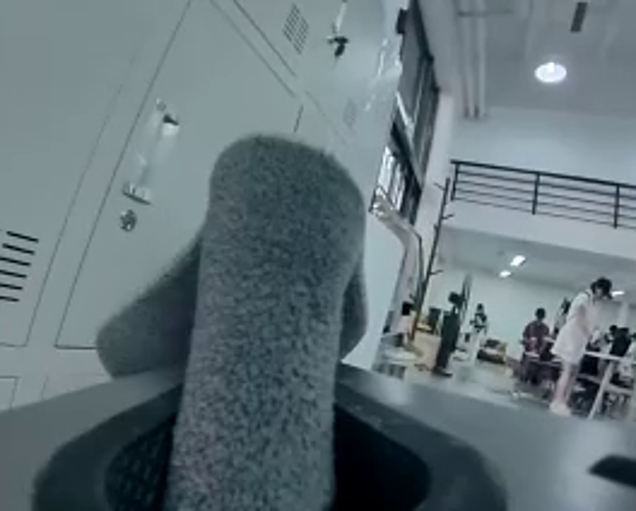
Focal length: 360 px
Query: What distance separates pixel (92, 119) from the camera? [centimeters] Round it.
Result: I'd estimate 27 cm.
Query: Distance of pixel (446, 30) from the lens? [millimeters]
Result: Roughly 4263 mm.
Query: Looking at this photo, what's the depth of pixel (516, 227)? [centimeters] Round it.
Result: Close to 571 cm.
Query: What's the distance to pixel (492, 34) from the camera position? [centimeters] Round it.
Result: Estimated at 428 cm.
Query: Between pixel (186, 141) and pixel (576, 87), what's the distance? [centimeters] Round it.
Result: They're about 629 cm apart.
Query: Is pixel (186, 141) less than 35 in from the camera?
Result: Yes.
